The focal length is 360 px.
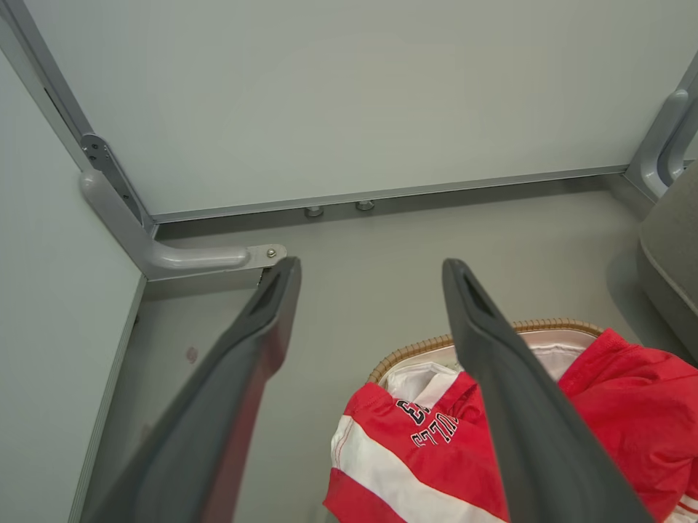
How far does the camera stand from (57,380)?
1.125 ft

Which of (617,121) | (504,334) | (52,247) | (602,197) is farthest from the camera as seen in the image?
(602,197)

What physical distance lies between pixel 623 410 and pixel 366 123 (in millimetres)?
478

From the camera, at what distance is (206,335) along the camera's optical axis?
1.809 feet

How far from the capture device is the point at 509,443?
6.3cm

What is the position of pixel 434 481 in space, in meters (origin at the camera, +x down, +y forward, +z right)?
(0.183, 0.294, 0.071)

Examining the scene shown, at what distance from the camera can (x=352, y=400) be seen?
32.5 centimetres

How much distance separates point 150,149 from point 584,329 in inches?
24.25

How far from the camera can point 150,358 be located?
53.2 centimetres

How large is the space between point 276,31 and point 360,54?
111 mm

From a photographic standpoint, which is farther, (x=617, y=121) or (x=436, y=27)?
(x=617, y=121)

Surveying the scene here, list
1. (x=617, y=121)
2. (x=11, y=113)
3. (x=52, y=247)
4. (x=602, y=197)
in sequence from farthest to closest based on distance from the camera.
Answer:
(x=602, y=197) → (x=617, y=121) → (x=52, y=247) → (x=11, y=113)

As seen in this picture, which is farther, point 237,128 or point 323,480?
point 237,128

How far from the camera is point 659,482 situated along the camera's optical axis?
27.4 cm

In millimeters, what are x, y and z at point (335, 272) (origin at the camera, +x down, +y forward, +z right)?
(18, 625, -22)

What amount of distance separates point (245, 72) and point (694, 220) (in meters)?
0.602

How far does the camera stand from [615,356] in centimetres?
35.0

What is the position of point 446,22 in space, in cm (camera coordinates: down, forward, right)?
(-31.7, 45.0, 12.9)

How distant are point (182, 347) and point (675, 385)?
0.592 metres

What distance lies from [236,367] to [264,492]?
430 millimetres

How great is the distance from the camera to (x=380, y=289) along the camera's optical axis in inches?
23.46

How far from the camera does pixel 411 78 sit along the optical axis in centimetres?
49.9

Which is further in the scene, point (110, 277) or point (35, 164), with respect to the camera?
point (110, 277)
